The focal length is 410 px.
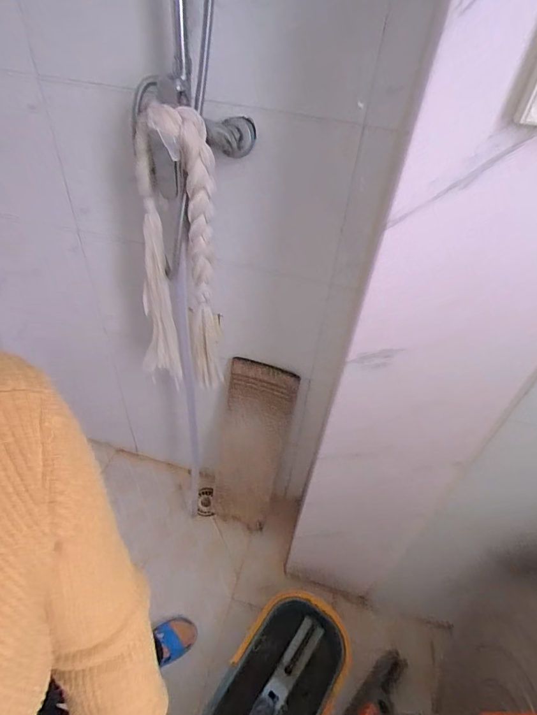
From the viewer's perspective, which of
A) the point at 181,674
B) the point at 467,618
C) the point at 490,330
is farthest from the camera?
the point at 181,674

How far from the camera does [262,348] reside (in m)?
1.021

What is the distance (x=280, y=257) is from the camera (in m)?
0.844

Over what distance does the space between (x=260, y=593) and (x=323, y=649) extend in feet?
0.942

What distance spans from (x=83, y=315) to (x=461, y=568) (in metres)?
1.143

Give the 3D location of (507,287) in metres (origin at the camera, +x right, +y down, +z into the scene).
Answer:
(0.297, -0.088, 0.509)

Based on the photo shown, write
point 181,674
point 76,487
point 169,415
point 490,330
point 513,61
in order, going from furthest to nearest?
point 169,415, point 181,674, point 490,330, point 513,61, point 76,487

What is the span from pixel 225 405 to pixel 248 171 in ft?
2.180

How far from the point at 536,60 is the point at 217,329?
764 mm

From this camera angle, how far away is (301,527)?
3.512ft

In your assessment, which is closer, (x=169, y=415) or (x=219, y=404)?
(x=219, y=404)

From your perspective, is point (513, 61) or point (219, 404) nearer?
point (513, 61)

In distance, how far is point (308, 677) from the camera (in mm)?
977

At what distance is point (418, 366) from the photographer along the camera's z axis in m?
0.623

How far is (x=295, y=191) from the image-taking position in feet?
2.468

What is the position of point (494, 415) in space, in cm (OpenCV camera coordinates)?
(35.5, 9.2, 64.2)

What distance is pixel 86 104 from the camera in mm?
706

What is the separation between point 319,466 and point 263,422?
321 mm

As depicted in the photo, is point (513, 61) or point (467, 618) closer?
point (513, 61)

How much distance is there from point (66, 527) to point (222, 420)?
38.91 inches

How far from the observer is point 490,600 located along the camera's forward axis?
2.413 feet

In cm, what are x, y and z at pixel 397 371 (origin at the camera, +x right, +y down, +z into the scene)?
(20.2, 2.2, 64.2)

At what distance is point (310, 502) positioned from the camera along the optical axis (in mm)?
980
